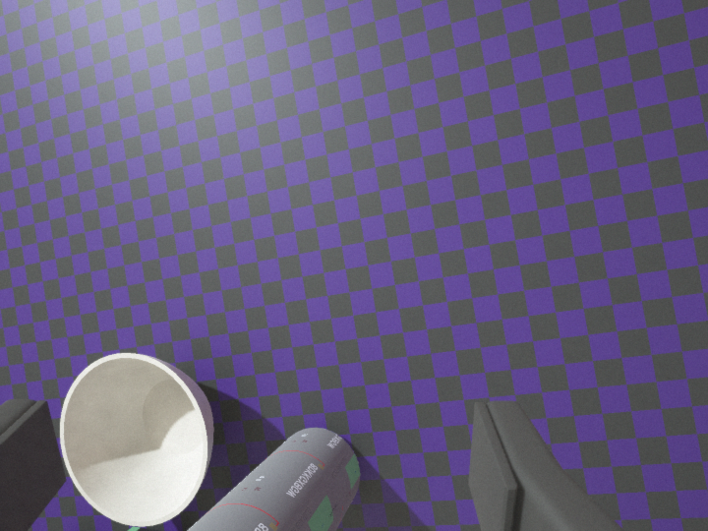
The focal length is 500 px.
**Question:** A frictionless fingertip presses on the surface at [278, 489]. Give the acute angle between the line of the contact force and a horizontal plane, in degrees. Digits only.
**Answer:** 0

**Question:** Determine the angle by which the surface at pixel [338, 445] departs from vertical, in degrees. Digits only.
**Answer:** 0

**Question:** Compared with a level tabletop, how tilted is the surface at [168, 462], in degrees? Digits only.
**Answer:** 56

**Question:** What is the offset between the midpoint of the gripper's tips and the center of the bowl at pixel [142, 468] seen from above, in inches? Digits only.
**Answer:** 6.5

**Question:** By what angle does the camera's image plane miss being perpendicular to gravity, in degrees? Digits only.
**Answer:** 15

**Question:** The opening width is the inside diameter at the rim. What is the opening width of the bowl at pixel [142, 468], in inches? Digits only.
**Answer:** 3.8

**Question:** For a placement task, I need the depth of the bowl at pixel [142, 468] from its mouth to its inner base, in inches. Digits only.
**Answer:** 1.7

